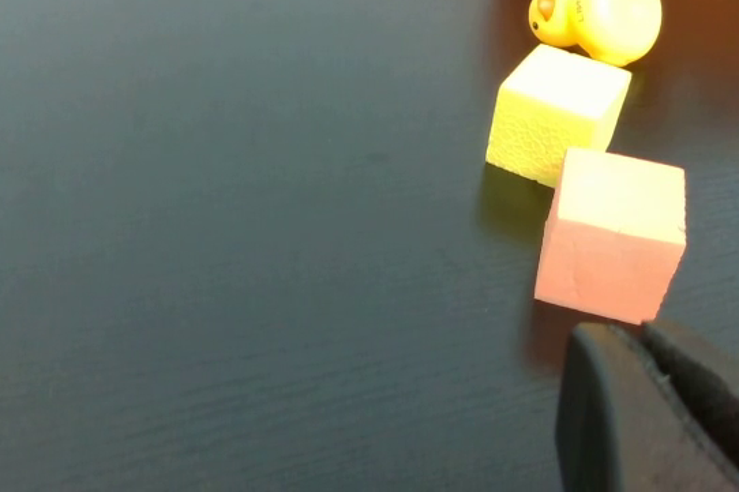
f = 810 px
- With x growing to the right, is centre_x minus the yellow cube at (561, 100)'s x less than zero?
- Yes
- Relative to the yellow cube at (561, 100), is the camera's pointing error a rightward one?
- No
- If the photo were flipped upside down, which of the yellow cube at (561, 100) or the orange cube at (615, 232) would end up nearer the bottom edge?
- The yellow cube
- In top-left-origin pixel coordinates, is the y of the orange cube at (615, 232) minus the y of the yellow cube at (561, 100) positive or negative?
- Positive
